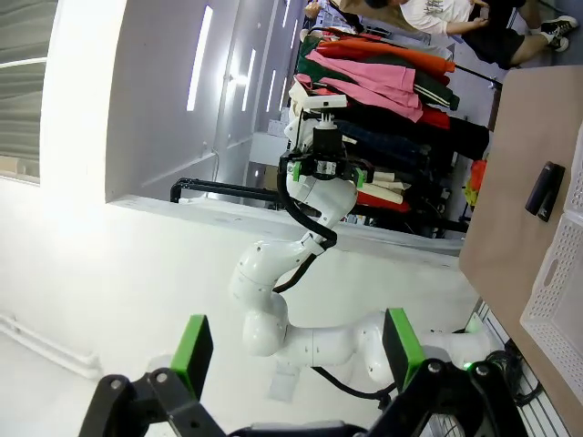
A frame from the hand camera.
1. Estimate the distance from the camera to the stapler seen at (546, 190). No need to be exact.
Approximately 51 cm.
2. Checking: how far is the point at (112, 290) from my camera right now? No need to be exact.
Approximately 210 cm.
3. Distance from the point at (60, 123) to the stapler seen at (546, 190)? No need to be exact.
Approximately 257 cm.
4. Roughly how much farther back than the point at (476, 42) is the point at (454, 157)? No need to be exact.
Approximately 141 cm.
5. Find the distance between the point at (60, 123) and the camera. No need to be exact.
Approximately 182 cm.
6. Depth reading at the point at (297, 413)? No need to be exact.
Approximately 232 cm.
